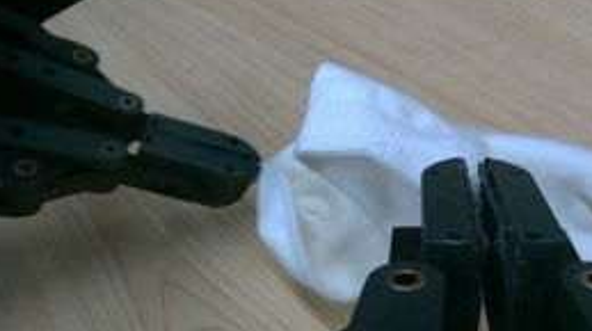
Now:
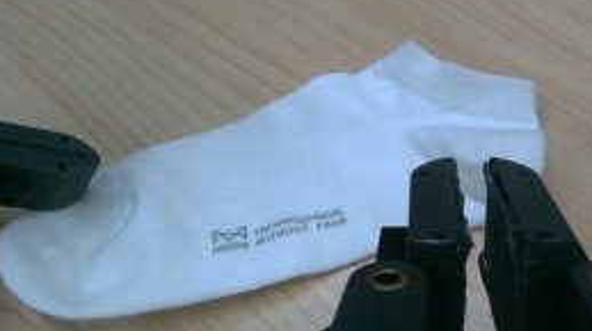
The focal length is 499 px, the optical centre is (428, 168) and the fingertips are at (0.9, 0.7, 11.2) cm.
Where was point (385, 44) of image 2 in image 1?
[483, 41]
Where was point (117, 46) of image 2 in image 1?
[236, 53]
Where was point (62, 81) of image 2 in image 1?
[192, 85]
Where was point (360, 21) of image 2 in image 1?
[456, 20]
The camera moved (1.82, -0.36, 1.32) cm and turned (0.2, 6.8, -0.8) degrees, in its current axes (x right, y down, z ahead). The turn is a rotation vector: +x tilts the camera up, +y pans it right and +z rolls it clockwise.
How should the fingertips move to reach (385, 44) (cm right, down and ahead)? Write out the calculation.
In image 1: (483, 41)
Lens distortion: small
Corrected for the turn = (483, 41) rotated by (-0.2, -6.8, 0.8) degrees = (425, 44)
Disparity in x = 425 - 385 = 40 px
Pixels from centre = 425 - 428 = -3 px
Depth = (focal length × move right - pixels from centre × move ahead) / disparity = (499 × 1.82 - (-3) × 1.32) / 40 = (908.18 - (-3.96)) / 40 = 912.14 / 40 = 22.8 cm
Right of the camera = (x - centre x) × depth / focal length = (385 - 428) × 22.8 / 499 = -2.0 cm
Down from the camera = (y - centre y) × depth / focal length = (44 - 168) × 22.8 / 499 = -5.7 cm
From the fingertips = (right, down, depth) - fingertips = (-2.0, -5.7, 22.8) - (0.9, 0.7, 11.2) = (-2.9, -6.4, 11.6) cm
Would closing now pinch that exact spot? no
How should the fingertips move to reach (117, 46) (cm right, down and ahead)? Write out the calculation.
In image 1: (236, 53)
Lens distortion: small
Corrected for the turn = (236, 53) rotated by (-0.2, -6.8, 0.8) degrees = (166, 45)
Disparity in x = 166 - 117 = 49 px
Pixels from centre = 166 - 428 = -262 px
Depth = (focal length × move right - pixels from centre × move ahead) / disparity = (499 × 1.82 - (-262) × 1.32) / 49 = (908.18 - (-345.84)) / 49 = 1254.02 / 49 = 25.6 cm
Right of the camera ≈ -16.2 cm
Down from the camera ≈ -6.3 cm
From the fingertips = (right, down, depth) - fingertips = (-16.2, -6.3, 25.6) - (0.9, 0.7, 11.2) = (-17.1, -7.0, 14.4) cm
Would closing now pinch that exact spot? no
